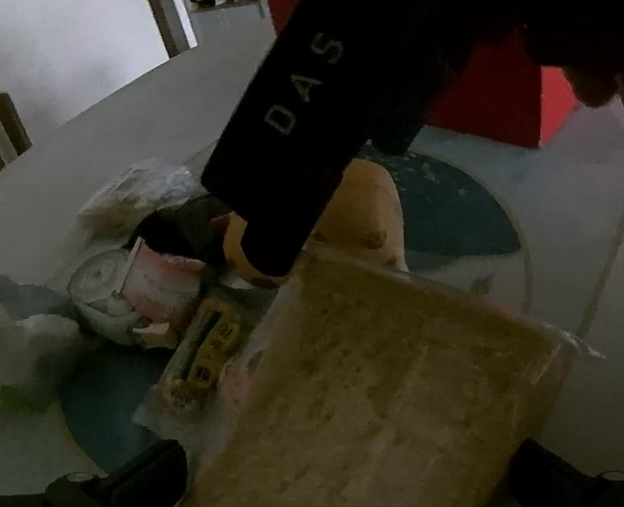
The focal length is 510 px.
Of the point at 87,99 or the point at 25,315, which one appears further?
the point at 87,99

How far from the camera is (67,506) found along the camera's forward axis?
7.9 centimetres

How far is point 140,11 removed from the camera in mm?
1257

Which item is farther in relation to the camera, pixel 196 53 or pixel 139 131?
pixel 196 53

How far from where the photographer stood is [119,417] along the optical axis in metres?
0.20

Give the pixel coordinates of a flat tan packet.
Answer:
(373, 422)

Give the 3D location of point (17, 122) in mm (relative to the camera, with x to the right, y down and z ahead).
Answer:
(-655, -312, 970)

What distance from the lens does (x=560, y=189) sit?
24.3cm

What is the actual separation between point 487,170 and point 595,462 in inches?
6.88

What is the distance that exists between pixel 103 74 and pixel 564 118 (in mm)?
1257

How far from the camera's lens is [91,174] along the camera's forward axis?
15.83 inches

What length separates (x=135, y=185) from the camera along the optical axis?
0.30m

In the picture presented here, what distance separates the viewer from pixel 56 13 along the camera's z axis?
42.08 inches

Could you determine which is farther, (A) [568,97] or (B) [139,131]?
(B) [139,131]

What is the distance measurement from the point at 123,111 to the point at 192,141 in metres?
0.18

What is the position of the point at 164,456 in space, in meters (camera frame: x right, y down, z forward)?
(-0.038, 0.050, 0.118)

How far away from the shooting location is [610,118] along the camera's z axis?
0.29m

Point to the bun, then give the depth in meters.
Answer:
(373, 205), 0.176 meters

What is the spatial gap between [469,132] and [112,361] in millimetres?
243
